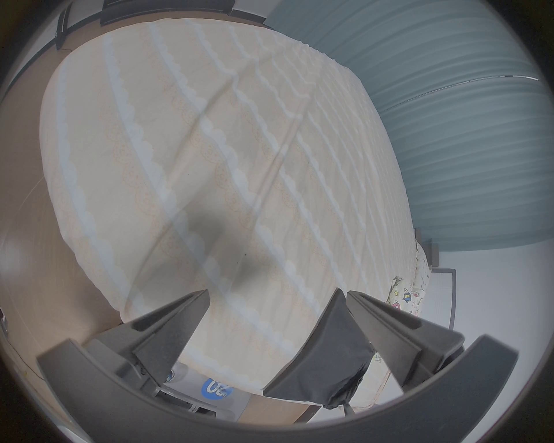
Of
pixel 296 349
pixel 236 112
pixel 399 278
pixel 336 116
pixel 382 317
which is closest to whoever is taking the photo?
pixel 382 317

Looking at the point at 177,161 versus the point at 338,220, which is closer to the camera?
the point at 177,161

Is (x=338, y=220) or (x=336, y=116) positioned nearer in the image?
(x=338, y=220)

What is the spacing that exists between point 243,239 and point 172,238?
7.0 cm

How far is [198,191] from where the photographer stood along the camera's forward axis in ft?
0.43

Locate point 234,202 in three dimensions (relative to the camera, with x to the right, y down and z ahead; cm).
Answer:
(-4.3, -2.0, 15.2)

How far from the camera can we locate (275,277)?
0.583 ft

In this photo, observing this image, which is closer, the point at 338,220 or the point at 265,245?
the point at 265,245

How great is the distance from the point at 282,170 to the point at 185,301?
18.1 cm

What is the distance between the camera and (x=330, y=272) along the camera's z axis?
24.3 cm

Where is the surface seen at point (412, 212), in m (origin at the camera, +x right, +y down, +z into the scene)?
(1.474, -0.100, 1.268)

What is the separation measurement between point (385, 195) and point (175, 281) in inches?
26.02

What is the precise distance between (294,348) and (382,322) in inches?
7.81

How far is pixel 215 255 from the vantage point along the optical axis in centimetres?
13.8

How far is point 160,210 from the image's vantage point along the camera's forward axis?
109 millimetres

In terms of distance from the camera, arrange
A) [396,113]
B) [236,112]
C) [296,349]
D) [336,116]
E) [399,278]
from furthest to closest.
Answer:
[396,113], [399,278], [336,116], [296,349], [236,112]

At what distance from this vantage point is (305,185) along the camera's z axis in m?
0.22

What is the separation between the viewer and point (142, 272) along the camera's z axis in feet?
0.32

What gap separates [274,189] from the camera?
0.19 metres

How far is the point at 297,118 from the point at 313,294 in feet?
0.95

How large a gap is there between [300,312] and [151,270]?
194 millimetres

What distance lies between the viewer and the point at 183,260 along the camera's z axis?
0.12 meters

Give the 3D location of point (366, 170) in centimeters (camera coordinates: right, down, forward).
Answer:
(26.7, -15.2, 38.9)
